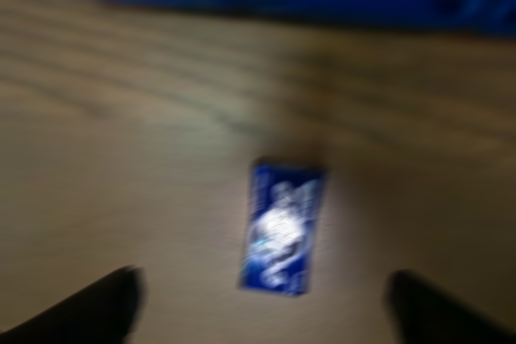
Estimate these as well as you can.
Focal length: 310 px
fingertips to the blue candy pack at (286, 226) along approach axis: 0.063m
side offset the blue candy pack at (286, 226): 0.008m right
